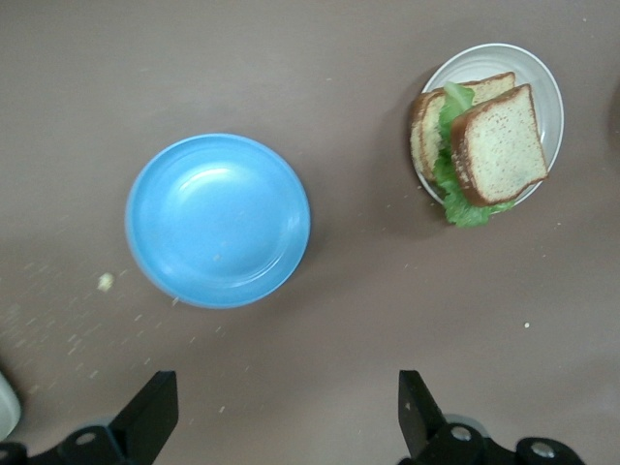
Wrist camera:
### How broad is the blue plate seen at 218,221? Round it.
About 8 inches.

### how far away is the beige plate seen at 548,87 from the camera in this shot
Round it.
About 18 inches.

### Tell me the distance from the viewpoint to the blue plate seen at 218,221. Round it.
About 17 inches.

